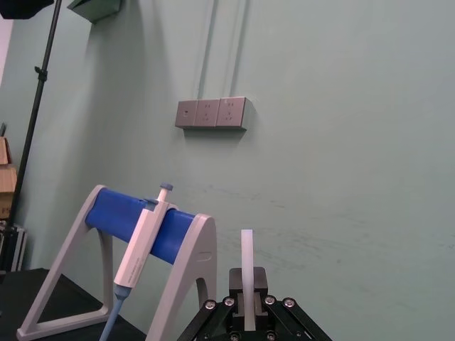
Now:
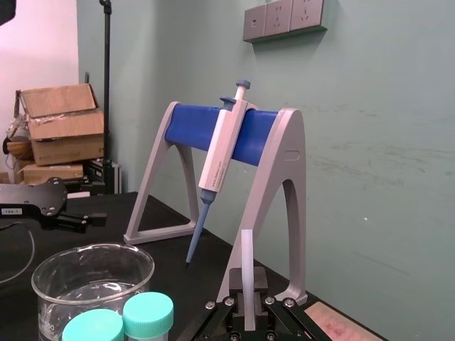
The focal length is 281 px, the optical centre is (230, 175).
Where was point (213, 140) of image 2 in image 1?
[133, 237]
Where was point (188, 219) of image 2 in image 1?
[101, 304]
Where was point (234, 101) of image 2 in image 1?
[156, 203]
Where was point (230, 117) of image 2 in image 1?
[151, 217]
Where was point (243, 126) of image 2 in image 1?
[163, 224]
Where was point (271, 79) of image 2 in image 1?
[197, 162]
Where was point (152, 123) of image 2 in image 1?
[73, 188]
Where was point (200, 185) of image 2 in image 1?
[115, 281]
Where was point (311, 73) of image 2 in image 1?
[233, 163]
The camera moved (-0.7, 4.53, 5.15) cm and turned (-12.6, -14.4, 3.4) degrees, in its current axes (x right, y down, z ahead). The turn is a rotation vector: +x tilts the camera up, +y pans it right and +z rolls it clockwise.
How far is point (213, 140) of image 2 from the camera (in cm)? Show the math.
In image 1: (133, 237)
Lens distortion: small
Without the rotation = (133, 237) rotated by (12.6, 14.4, -3.4) degrees = (210, 176)
Shift in y = 176 - 140 = 36 px
Pixels from centre = 176 - 175 = 1 px
Depth = (focal length * move down - pixels from centre * move ahead) / shift = (281 * 4.53 - 1 * 5.15) / 36 = (1272.93 - 5.15) / 36 = 1267.78 / 36 = 35.2 cm
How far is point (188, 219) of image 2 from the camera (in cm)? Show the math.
In image 1: (101, 304)
Lens distortion: small
Without the rotation = (101, 304) rotated by (12.6, 14.4, -3.4) degrees = (190, 233)
Shift in y = 233 - 219 = 14 px
Pixels from centre = 233 - 175 = 58 px
Depth = (focal length * move down - pixels from centre * move ahead) / shift = (281 * 4.53 - 58 * 5.15) / 14 = (1272.93 - 298.7) / 14 = 974.23 / 14 = 69.6 cm
